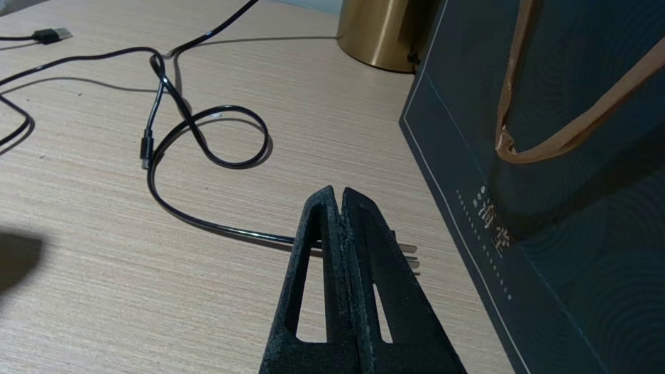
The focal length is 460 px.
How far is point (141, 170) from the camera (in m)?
0.322
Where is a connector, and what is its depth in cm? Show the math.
Location: (47, 37)
Edge pixels: (33, 38), (71, 34)
Apparent span = √((71 − 33)² + (38 − 34)²) = 38 px
Real span ≈ 3.3 cm
Depth = focal length × real span / apparent span = 460 × 3.3 / 38 = 39.9 cm
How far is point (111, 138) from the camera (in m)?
0.340
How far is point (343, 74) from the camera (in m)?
0.450
